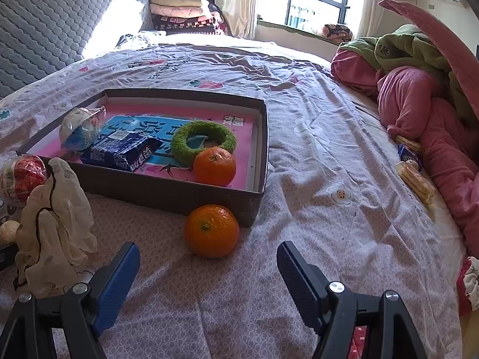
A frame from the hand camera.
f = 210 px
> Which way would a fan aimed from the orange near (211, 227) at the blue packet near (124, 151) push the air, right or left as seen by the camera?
left
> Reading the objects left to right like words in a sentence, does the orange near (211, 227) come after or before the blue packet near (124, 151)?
after
